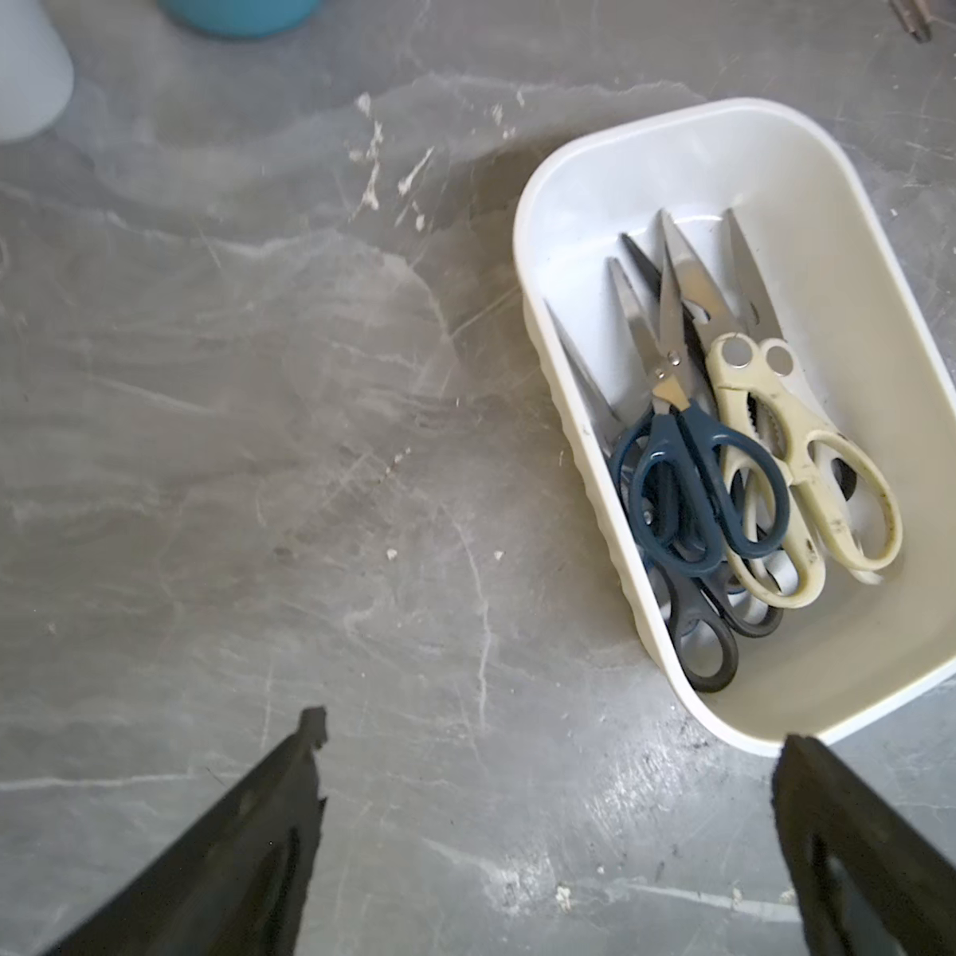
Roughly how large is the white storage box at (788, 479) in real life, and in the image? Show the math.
Real size ≈ 24.4 cm
Opposite edges: (656, 117), (876, 719)
Size in pixels = √((876 - 656)² + (719 - 117)²) = 641 px
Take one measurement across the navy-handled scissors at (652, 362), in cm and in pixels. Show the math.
Real size ≈ 15.0 cm
Opposite edges: (612, 258), (725, 548)
Size in pixels = √((725 - 612)² + (548 - 258)²) = 311 px
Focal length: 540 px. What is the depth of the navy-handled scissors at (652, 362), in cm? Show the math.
Distance = focal length · real size / size in pixels = 540 · 15.0 / 311 = 26.0 cm
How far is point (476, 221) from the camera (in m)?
0.279
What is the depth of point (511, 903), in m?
0.232
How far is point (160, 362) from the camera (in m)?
0.244
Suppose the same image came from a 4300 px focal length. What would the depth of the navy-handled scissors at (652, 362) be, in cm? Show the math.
Distance = focal length · real size / size in pixels = 4300 · 15.0 / 311 = 207.4 cm
